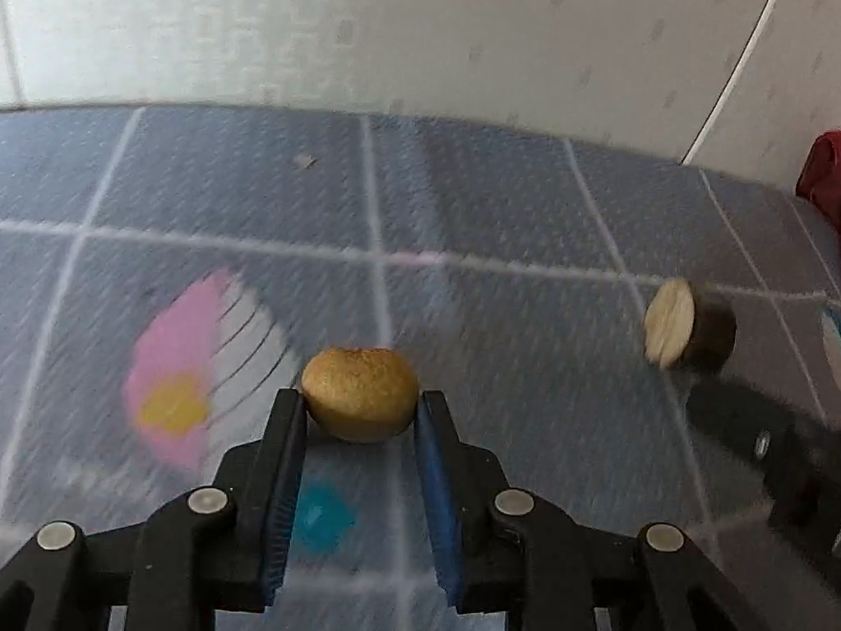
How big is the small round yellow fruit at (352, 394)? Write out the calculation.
Actual size ≈ 2.7 cm
Edges: (302, 394), (416, 396)
Size in the image = √((416 − 302)² + (396 − 394)²) = 114 px
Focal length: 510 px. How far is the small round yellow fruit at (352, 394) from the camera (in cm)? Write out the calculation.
Distance = focal length × actual size ÷ size in the image = 510 × 2.7 ÷ 114 = 12.1 cm
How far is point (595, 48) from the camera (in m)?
0.197
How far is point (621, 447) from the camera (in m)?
0.134
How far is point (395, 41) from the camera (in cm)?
19.6
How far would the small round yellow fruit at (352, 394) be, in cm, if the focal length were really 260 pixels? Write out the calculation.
Distance = focal length × actual size ÷ size in the image = 260 × 2.7 ÷ 114 = 6.2 cm
